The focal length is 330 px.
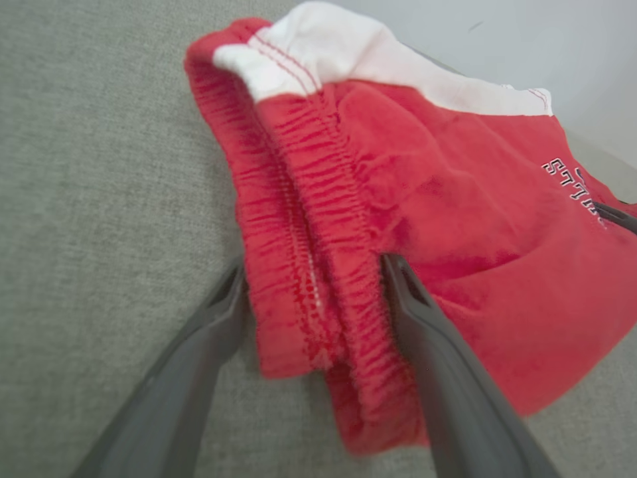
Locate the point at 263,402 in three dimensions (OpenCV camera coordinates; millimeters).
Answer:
(-14, 41, 83)

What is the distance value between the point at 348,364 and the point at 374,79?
9.0 centimetres

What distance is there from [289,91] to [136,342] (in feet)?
0.231

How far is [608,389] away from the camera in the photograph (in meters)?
0.147

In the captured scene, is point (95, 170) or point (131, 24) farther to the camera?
point (131, 24)

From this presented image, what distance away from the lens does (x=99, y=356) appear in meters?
0.072

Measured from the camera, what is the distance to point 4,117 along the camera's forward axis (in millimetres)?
82

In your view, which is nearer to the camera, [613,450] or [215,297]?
[215,297]

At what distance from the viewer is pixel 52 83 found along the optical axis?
9.2 centimetres

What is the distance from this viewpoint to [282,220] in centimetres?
8.4

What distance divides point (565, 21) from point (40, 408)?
58.8 centimetres

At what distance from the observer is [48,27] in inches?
3.93

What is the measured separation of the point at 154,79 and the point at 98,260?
67 mm

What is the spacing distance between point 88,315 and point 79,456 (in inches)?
1.14

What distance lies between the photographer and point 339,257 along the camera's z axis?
0.080m

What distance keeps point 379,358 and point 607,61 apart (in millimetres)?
613

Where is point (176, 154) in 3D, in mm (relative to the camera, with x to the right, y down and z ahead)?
(-44, -26, 99)

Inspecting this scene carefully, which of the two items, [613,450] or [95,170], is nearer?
[95,170]

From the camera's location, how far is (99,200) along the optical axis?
84 mm

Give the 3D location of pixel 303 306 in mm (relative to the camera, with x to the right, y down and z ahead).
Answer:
(-4, 16, 79)

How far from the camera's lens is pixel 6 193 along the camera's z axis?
0.248 feet
